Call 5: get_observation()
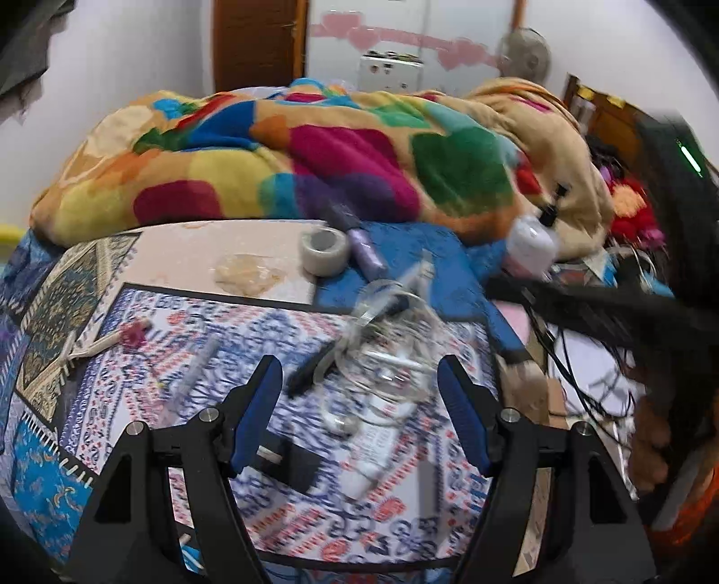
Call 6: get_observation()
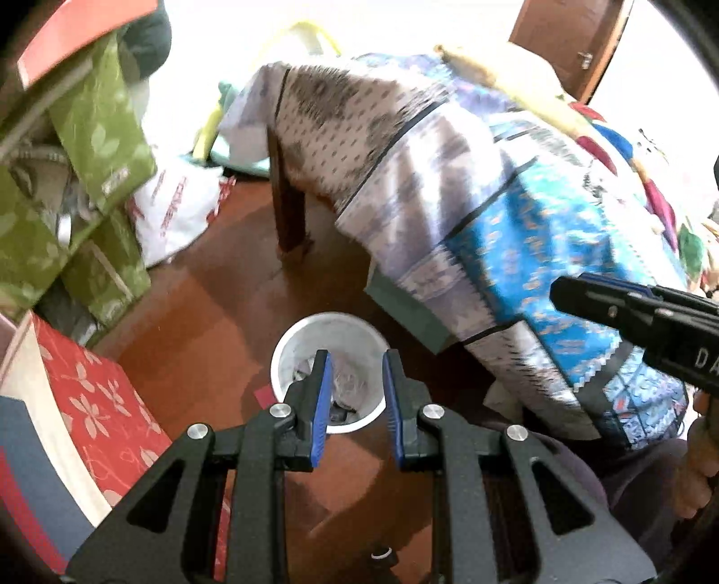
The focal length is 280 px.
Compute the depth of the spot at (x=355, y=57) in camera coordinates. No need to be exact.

12 inches

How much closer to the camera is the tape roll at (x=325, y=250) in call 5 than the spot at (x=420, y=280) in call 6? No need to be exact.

5 inches

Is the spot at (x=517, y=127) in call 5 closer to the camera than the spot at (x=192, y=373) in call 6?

yes

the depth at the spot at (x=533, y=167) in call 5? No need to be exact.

16 inches

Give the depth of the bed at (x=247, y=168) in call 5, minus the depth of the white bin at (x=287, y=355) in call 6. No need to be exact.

-5 inches

